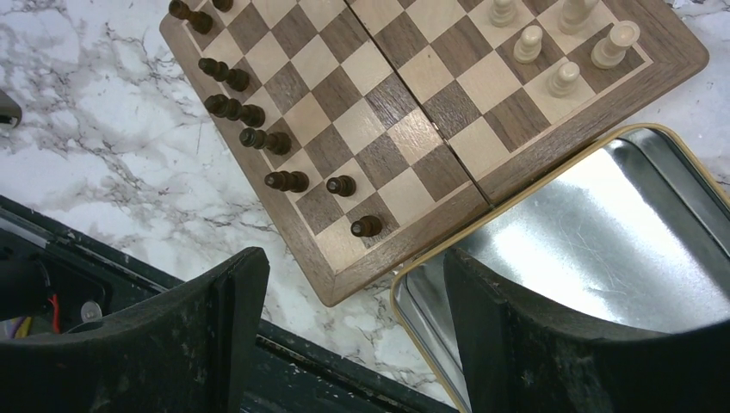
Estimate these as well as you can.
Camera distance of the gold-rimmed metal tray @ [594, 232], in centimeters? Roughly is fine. 24 centimetres
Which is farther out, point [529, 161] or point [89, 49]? Point [89, 49]
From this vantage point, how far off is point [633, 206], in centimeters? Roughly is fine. 24 centimetres
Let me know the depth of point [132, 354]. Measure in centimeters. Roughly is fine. 7 centimetres
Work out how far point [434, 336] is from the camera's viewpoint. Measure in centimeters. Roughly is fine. 27 centimetres
